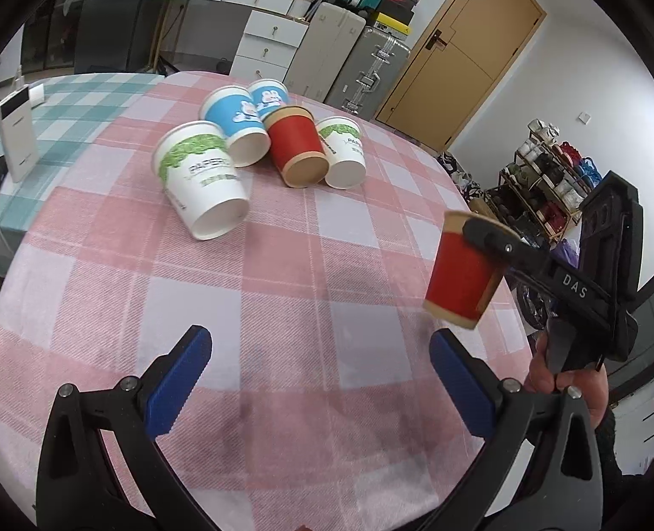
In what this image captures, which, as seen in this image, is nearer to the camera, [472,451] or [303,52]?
[472,451]

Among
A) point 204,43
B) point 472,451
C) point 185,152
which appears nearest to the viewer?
point 185,152

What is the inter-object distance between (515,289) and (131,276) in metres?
1.282

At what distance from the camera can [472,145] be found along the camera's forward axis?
215.8 cm

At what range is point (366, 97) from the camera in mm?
1444

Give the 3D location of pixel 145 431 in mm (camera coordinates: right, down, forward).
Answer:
(-50, 47, 48)

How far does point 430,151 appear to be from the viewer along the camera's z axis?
2.362 metres

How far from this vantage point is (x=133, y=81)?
1.368ft

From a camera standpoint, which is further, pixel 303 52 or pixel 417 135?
pixel 417 135

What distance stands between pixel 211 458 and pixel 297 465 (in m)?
0.057

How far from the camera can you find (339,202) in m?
0.318

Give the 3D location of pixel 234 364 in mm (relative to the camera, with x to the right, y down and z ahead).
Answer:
(-63, 69, 164)

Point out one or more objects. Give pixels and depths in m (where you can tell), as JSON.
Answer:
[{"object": "white power bank", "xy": [17, 139]}, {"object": "pink-and-white checked tablecloth", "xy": [284, 326], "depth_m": 0.198}, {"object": "green band", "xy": [192, 148]}]

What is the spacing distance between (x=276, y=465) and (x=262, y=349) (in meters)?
0.087

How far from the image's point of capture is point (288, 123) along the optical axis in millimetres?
265

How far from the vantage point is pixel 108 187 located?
178mm

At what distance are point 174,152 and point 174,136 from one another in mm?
16

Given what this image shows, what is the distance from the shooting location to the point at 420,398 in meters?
0.212
